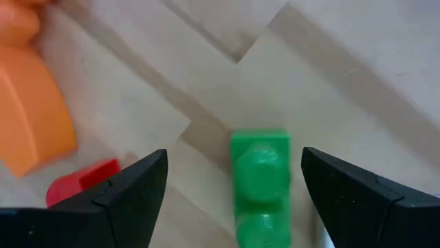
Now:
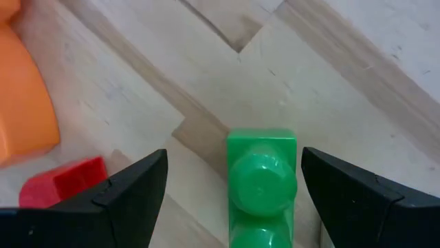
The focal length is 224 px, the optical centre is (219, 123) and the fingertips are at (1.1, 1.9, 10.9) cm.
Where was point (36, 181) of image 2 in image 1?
[60, 183]
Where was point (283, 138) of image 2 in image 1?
[279, 136]
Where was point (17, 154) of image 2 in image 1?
[43, 159]
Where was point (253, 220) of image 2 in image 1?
[257, 207]
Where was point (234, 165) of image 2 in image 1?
[237, 161]
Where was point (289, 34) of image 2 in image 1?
[280, 46]
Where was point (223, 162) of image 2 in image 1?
[227, 159]
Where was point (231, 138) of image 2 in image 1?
[234, 138]
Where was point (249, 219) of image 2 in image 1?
[252, 206]
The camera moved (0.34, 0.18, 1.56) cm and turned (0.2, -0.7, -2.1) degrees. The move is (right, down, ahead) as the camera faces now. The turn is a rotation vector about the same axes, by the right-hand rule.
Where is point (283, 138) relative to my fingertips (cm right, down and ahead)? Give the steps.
Match in image 1: (279, 136)
Lens distortion: small
With the camera's turn undone = (279, 136) rotated by (-0.2, 0.7, 2.1) degrees = (281, 139)
Disparity in x = 281 - 283 = -2 px, too small to triangulate
Depth by eye ≈ 9.8 cm
Right of the camera = (x - centre x) * depth / focal length = (283 - 219) * 9.8 / 224 = 2.8 cm
Down from the camera = (y - centre y) * depth / focal length = (138 - 123) * 9.8 / 224 = 0.7 cm
Offset = (right, down, depth) - fingertips = (2.8, 0.7, 9.8) - (1.1, 1.9, 10.9) = (1.7, -1.2, -1.1) cm
If I closed now, would that point be between the fingertips? maybe
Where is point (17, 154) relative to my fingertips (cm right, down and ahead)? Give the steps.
Match in image 1: (43, 159)
Lens distortion: small
With the camera's turn undone = (43, 159) rotated by (-0.2, 0.7, 2.1) degrees = (46, 153)
Disparity in x = 46 - 17 = 29 px
Pixels from centre = 46 - 219 = -173 px
Depth = (focal length * move right - pixels from centre * move ahead) / disparity = (224 * 0.34 - (-173) * 1.56) / 29 = (76.16 - (-269.88)) / 29 = 346.04 / 29 = 11.9 cm
Right of the camera ≈ -10.9 cm
Down from the camera ≈ 1.7 cm
Offset = (right, down, depth) - fingertips = (-10.9, 1.7, 11.9) - (1.1, 1.9, 10.9) = (-12.0, -0.2, 1.0) cm
If I closed now, would that point be between the fingertips? no
